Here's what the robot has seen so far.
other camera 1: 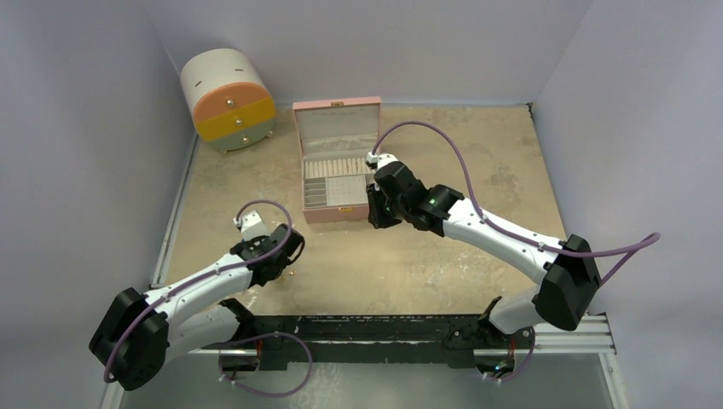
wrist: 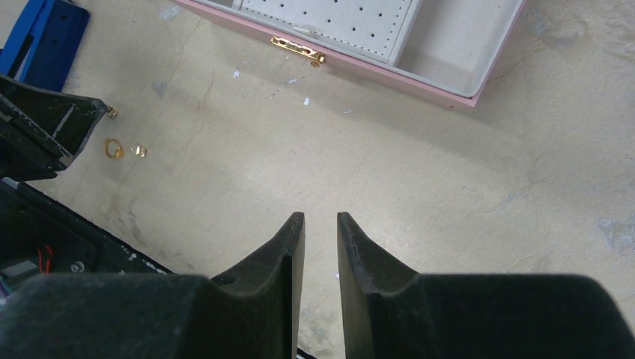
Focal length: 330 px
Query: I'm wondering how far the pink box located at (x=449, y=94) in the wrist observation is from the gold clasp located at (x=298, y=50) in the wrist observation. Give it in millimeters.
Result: Around 97 mm.
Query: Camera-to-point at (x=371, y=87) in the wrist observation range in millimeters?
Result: Around 271 mm.
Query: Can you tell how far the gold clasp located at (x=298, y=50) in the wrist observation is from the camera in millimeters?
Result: Around 208 mm.
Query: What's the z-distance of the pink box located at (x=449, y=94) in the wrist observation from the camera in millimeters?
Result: Around 185 mm.
